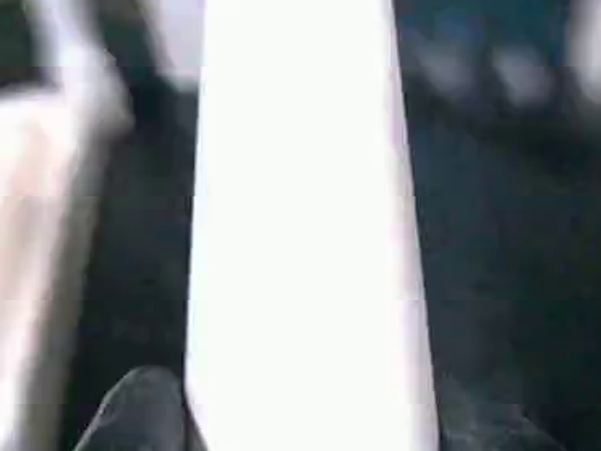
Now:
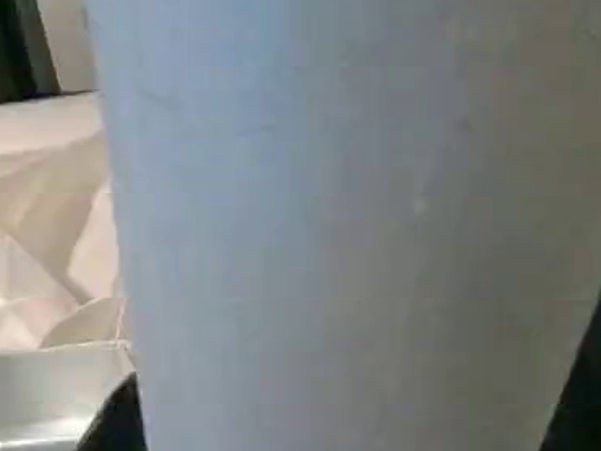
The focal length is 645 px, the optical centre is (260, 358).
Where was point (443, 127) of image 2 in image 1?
out of view
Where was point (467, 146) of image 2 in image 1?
out of view
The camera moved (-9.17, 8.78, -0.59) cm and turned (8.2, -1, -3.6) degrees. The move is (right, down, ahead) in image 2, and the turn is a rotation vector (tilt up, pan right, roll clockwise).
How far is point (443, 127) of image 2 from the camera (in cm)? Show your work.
In image 1: out of view, so can't triangulate
Depth ≈ 4.1 cm
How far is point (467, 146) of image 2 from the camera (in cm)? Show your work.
In image 1: out of view, so can't triangulate
Depth ≈ 4.2 cm
